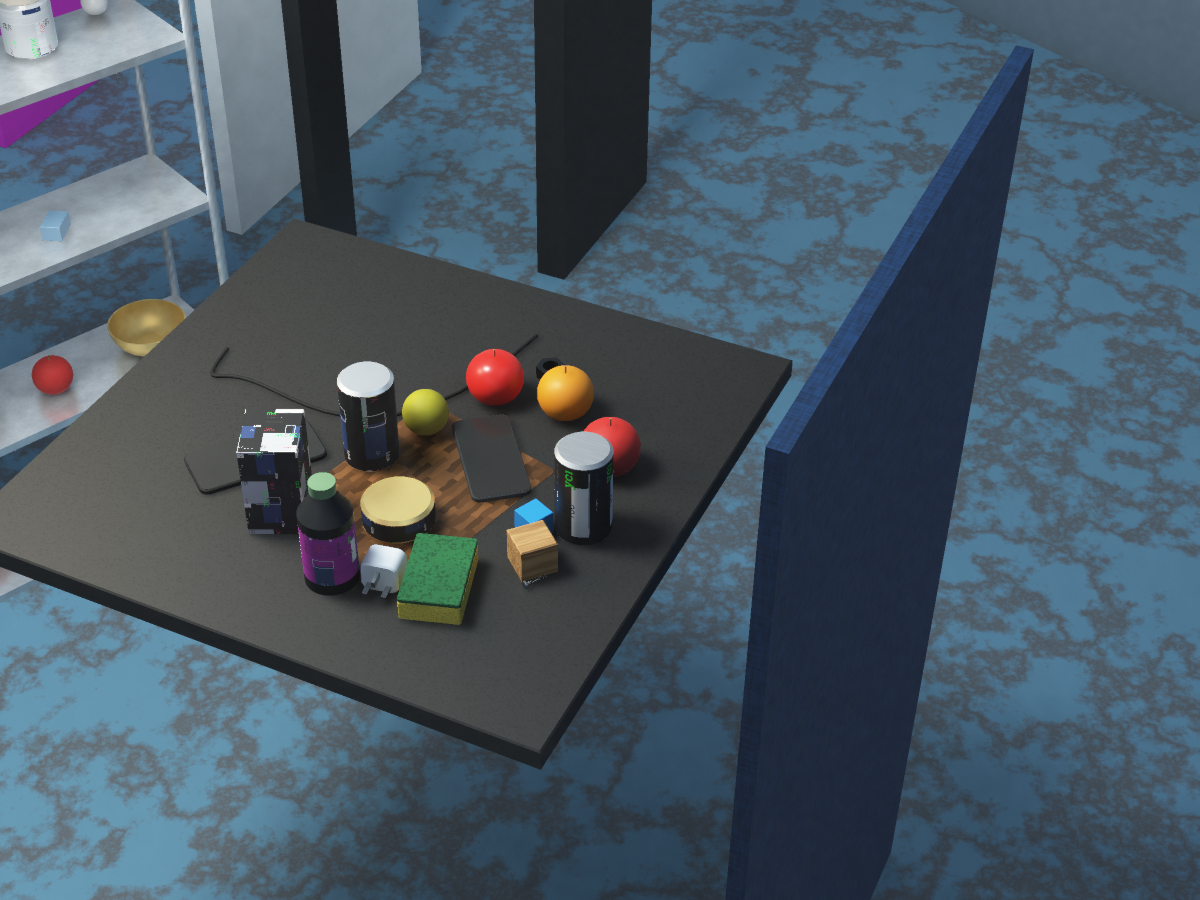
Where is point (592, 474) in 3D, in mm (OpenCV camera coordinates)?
(-8, 27, 2072)

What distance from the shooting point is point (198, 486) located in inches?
86.88

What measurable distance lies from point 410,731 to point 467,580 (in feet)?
3.64

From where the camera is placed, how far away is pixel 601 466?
6.797 ft

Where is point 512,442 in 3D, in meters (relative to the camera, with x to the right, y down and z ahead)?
(-0.106, -0.009, 2.271)

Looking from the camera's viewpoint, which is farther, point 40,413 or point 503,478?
point 40,413

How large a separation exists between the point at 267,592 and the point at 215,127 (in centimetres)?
218.9

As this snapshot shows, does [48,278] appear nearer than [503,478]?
No

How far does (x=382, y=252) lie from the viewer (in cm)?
259.1

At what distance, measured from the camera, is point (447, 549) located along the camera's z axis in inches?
82.37

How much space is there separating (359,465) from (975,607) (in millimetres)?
1491

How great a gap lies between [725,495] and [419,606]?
1593mm

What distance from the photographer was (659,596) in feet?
11.01

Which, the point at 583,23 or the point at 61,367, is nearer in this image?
the point at 61,367

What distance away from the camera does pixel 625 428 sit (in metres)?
2.21

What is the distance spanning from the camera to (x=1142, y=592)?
3.38 metres

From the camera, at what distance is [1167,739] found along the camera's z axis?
311.4 cm
